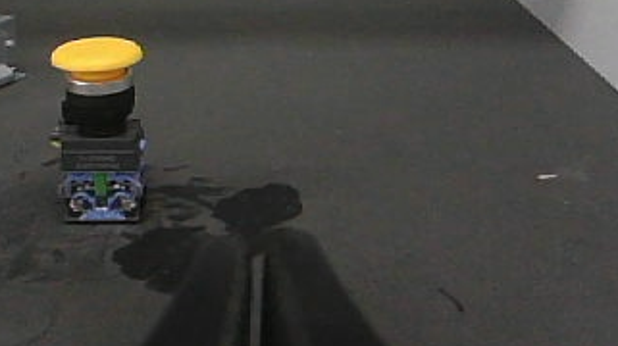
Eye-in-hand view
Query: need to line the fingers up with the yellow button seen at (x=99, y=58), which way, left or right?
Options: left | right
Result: left
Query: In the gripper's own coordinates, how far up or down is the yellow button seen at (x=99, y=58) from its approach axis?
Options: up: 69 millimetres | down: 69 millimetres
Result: down: 69 millimetres
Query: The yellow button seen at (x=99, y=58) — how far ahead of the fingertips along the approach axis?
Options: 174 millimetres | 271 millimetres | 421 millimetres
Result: 271 millimetres
